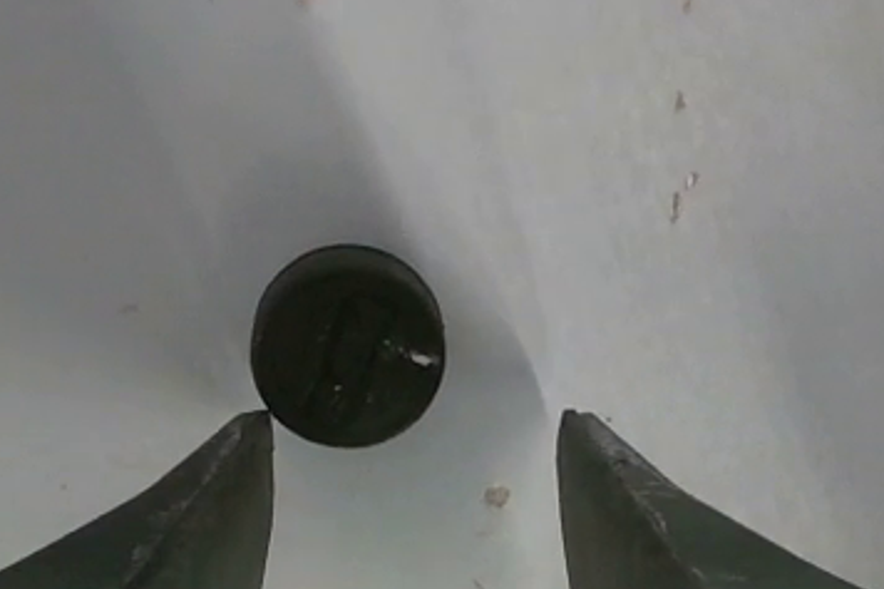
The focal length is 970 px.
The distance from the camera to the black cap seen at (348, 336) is 14.4 centimetres.
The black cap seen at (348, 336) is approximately 2.9 centimetres in width.
